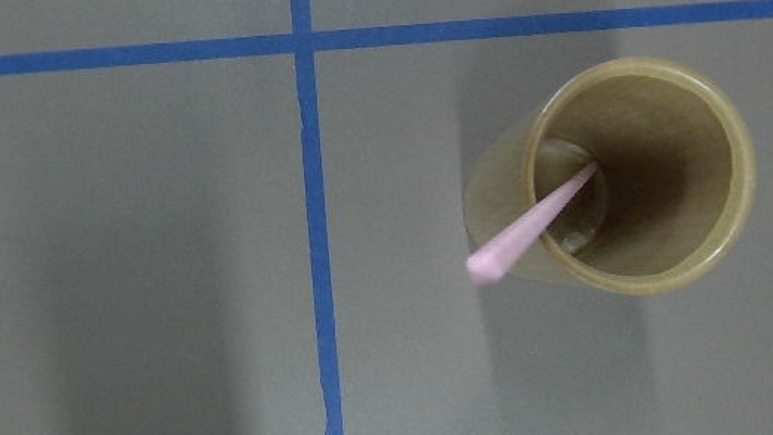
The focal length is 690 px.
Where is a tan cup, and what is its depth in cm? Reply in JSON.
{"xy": [663, 210], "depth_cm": 28.8}
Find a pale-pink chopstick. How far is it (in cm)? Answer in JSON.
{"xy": [487, 264], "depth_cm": 15.2}
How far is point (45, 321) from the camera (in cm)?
35.6
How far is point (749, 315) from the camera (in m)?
0.363
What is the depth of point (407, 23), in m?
0.356
